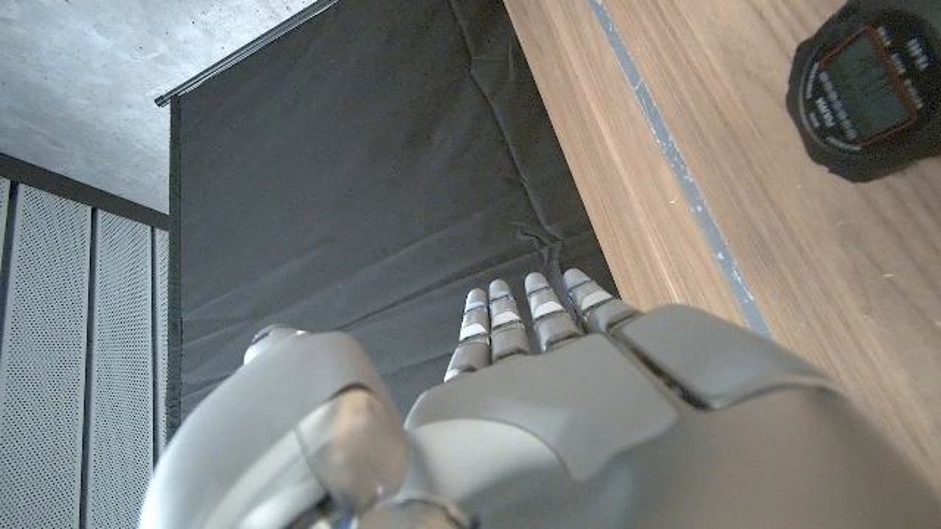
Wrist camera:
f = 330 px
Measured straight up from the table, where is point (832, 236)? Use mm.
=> Its height is 0 mm.
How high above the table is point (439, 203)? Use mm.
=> Its height is 234 mm.
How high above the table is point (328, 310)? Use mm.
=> It's 485 mm up.
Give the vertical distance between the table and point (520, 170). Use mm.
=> It's 78 mm up.
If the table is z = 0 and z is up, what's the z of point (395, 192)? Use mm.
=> It's 313 mm up.
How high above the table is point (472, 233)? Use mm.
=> It's 190 mm up.
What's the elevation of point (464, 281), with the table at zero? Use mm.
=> Its height is 224 mm.
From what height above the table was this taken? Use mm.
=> It's 163 mm up.
